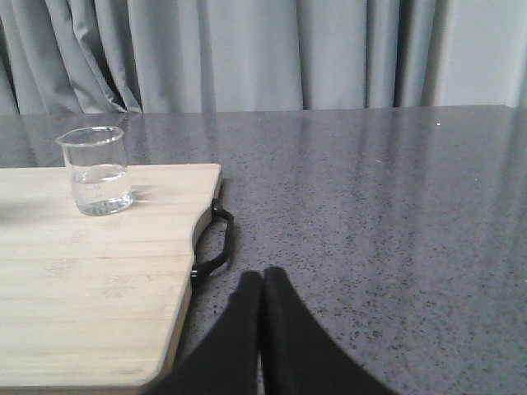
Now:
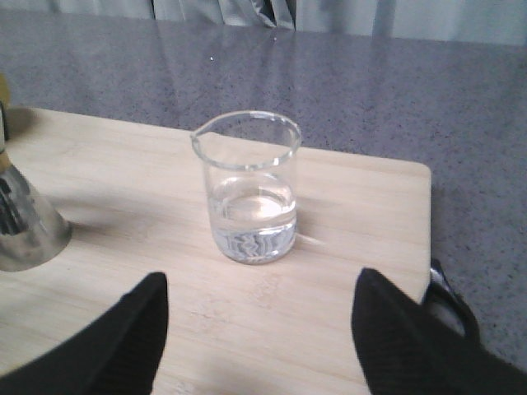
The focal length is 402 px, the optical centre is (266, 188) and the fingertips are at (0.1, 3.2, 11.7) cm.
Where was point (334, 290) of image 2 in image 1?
[153, 216]
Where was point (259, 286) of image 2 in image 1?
[108, 222]
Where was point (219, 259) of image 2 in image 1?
[82, 217]
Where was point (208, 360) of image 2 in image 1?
[77, 250]
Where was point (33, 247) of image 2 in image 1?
out of view
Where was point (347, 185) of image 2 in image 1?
[169, 177]
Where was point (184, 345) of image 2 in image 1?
[62, 248]
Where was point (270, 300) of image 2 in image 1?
[114, 225]
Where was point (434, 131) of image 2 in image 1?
[233, 155]
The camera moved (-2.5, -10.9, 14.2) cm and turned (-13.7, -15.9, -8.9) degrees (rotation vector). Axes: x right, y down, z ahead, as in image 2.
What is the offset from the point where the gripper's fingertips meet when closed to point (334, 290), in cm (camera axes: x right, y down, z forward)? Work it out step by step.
Match in image 1: (153, 216)
Lens distortion: small
With the camera's turn undone = (153, 216) rotated by (13.7, 15.9, 8.9) degrees = (271, 111)
Parallax in y = 111 − 290 = -179 px
Pixels from centre = 111 − 188 = -77 px
Depth = (focal length × move down − pixels from centre × move ahead) ÷ parallax = (402 × (-10.9) − (-77) × 14.2) ÷ (-179) = (-4381.8 − (-1093.4)) ÷ (-179) = -3288.4 ÷ (-179) = 18.4 cm
Right of the camera = (x − centre x) × depth ÷ focal length = (334 − 266) × 18.4 ÷ 402 = 3.1 cm
Down from the camera = (y − centre y) × depth ÷ focal length = (290 − 188) × 18.4 ÷ 402 = 4.7 cm
From the fingertips = (right, down, depth) − fingertips = (3.1, 4.7, 18.4) − (0.1, 3.2, 11.7) = (3.0, 1.5, 6.7) cm
Is that point where the fingertips would close? no
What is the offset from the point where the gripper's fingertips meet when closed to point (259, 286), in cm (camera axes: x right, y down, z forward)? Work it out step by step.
Match in image 1: (108, 222)
Lens distortion: small
With the camera's turn undone = (108, 222) rotated by (13.7, 15.9, 8.9) degrees = (230, 111)
Parallax in y = 111 − 286 = -175 px
Pixels from centre = 111 − 188 = -77 px
Depth = (focal length × move down − pixels from centre × move ahead) ÷ parallax = (402 × (-10.9) − (-77) × 14.2) ÷ (-175) = (-4381.8 − (-1093.4)) ÷ (-175) = -3288.4 ÷ (-175) = 18.8 cm
Right of the camera = (x − centre x) × depth ÷ focal length = (259 − 266) × 18.8 ÷ 402 = -0.3 cm
Down from the camera = (y − centre y) × depth ÷ focal length = (286 − 188) × 18.8 ÷ 402 = 4.6 cm
From the fingertips = (right, down, depth) − fingertips = (-0.3, 4.6, 18.8) − (0.1, 3.2, 11.7) = (-0.4, 1.4, 7.1) cm
Is that point where the fingertips would close? no
